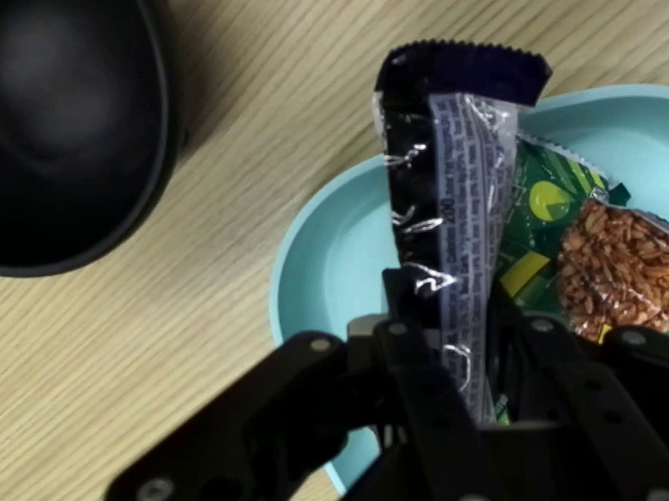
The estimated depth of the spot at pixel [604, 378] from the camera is 101 mm.
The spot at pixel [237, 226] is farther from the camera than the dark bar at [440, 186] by 90 mm.
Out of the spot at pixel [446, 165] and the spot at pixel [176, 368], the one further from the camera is the spot at pixel [176, 368].
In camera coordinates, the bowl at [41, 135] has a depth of 215 mm.
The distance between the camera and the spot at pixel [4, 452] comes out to 290 mm.
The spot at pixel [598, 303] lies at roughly 172 mm from the camera.
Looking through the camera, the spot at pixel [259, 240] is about 228 mm away.
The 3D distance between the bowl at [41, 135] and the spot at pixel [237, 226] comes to 84 mm.
